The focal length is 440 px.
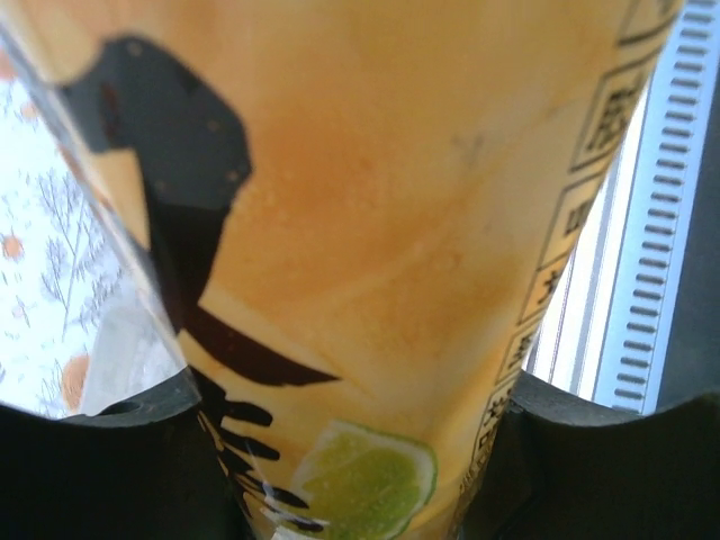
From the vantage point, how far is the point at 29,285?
0.326m

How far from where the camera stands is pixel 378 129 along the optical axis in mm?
41

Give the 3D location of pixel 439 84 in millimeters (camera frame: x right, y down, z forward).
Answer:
(8, -17, 39)

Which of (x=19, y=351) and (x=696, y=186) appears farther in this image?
(x=19, y=351)

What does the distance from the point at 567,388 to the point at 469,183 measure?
0.294 metres

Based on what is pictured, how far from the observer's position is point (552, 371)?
0.294 meters

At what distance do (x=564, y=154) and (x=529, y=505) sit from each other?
0.056 metres

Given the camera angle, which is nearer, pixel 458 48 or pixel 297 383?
pixel 458 48

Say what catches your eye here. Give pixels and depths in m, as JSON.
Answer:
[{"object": "amber bottle", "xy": [394, 246], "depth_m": 0.047}]

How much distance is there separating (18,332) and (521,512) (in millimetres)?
377

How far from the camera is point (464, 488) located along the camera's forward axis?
0.084 meters

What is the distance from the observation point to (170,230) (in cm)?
4.8

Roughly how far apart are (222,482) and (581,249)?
282mm

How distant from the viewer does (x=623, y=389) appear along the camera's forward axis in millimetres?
290

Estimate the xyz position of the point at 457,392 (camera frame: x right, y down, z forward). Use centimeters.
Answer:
(1.4, 1.7, 6.2)

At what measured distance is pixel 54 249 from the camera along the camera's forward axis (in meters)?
0.326

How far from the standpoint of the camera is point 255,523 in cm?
9.1

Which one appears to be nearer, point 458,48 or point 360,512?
point 458,48
